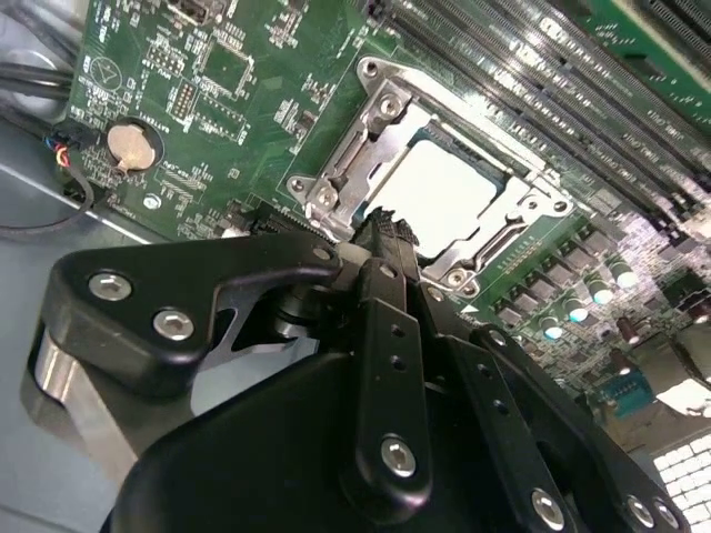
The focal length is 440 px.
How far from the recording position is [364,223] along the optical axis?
0.154 m

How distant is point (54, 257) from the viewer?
177 millimetres

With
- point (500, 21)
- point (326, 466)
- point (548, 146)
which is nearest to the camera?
point (326, 466)

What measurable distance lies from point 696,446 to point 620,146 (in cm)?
14.4

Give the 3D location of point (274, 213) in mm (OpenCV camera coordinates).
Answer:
(-35, -22, 195)

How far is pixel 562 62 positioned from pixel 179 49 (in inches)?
5.35

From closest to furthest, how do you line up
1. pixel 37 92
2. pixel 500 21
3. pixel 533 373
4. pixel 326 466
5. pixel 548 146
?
1. pixel 326 466
2. pixel 533 373
3. pixel 500 21
4. pixel 548 146
5. pixel 37 92

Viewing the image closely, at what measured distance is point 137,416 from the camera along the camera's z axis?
0.065 m

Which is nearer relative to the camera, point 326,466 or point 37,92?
point 326,466

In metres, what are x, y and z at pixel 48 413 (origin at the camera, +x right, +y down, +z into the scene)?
(-0.053, 0.026, 0.076)

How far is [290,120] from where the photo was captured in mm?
172

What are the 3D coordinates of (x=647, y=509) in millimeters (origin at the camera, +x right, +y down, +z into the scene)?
(53, 44, 78)

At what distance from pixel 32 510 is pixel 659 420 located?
0.260 meters

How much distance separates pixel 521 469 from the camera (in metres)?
0.069

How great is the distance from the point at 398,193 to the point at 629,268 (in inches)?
4.19

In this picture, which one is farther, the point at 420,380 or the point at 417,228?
the point at 417,228

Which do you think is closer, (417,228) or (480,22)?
(480,22)

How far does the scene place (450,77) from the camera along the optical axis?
155mm

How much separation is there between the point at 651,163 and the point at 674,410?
12.7cm

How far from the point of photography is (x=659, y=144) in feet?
0.521

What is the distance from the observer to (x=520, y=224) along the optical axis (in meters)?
0.182

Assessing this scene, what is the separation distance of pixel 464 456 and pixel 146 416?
0.053 m

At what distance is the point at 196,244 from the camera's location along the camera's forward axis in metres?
0.090
